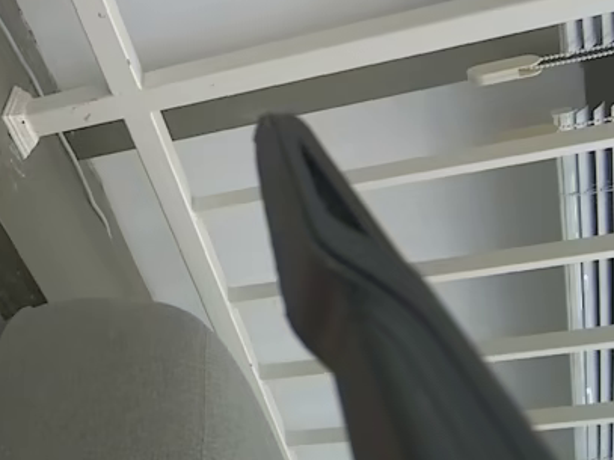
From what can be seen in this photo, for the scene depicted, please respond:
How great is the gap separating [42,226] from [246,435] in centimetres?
39.8

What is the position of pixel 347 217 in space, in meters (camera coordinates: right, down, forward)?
(0.004, -0.002, 0.093)

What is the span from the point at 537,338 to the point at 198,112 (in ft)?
1.949

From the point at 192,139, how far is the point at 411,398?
1.109 metres

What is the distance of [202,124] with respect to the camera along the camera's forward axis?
1.141m

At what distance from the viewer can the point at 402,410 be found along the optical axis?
7.6 cm

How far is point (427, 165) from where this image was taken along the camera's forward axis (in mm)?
1016

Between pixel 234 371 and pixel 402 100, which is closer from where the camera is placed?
pixel 234 371

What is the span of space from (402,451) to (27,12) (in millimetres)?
1057

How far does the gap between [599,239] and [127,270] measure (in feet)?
2.246

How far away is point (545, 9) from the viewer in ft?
2.810

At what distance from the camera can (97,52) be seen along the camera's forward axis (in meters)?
0.820

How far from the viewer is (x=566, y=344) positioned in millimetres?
1264

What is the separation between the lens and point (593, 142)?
1009mm

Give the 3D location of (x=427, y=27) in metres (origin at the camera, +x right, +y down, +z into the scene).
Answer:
(0.131, -0.222, 0.854)

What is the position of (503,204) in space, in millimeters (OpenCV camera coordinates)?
(285, -46, 1257)

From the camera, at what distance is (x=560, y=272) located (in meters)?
1.275

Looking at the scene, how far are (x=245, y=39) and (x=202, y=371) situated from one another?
0.576 meters

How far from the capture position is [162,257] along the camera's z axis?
1322 millimetres
